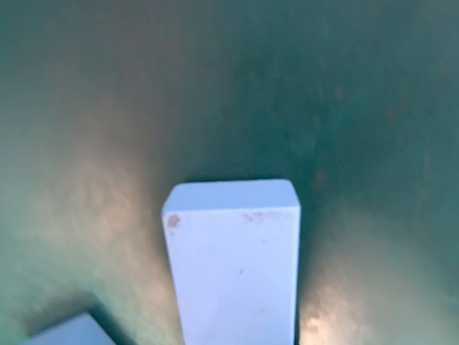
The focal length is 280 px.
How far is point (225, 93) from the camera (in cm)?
6.3
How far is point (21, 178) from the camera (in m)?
0.075
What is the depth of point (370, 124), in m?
0.064
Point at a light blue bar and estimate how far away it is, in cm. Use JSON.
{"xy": [235, 276], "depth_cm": 6.2}
